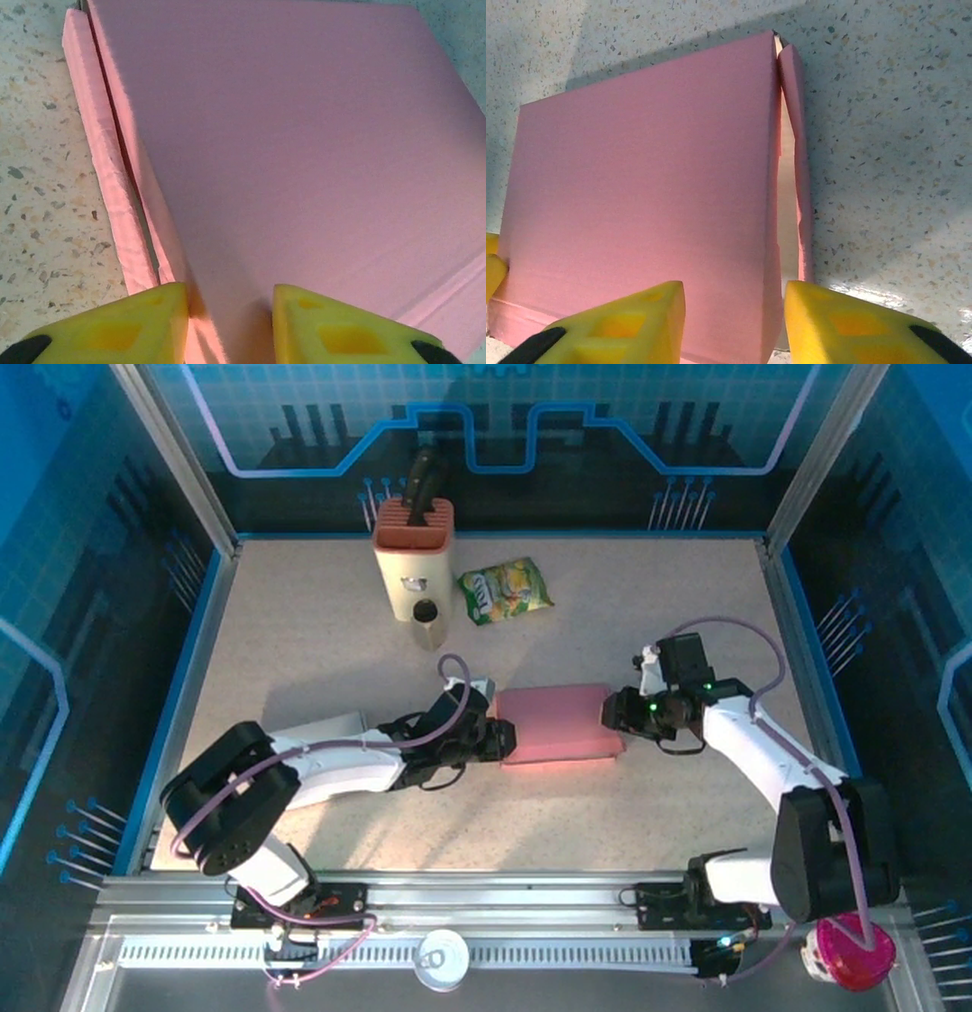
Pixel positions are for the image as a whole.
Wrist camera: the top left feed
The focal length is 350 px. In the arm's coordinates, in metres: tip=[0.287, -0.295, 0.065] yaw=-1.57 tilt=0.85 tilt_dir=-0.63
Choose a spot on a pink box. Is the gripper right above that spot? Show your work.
Pink box: pixel (298, 139)
Where the gripper would land: (230, 302)
Offset right in the picture ≈ 0.029 m
Offset up in the picture ≈ 0.051 m
Picture right, in the arm's axes = (cos(yaw), sin(yaw)) = (cos(-1.57), sin(-1.57)) = (0.001, -1.000)
Picture up, in the arm's axes = (-sin(yaw), cos(yaw)) = (1.000, 0.001)
Move = offset right · picture right + offset up · picture up = 0.029 · (0.001, -1.000) + 0.051 · (1.000, 0.001) = (0.051, -0.029) m
Goal = tip + move = (0.287, -0.295) + (0.051, -0.029) = (0.338, -0.324) m
Length of the move = √(0.051² + (-0.029)²) = 0.059 m
Lined up (within 0.02 m)? 0.059 ≥ 0.02, so no
